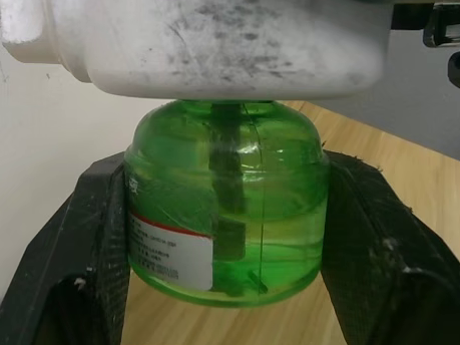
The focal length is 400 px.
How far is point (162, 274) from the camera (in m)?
0.077
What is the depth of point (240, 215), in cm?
6.8
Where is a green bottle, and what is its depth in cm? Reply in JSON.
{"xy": [227, 178], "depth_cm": 6.6}
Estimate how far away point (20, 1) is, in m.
0.067
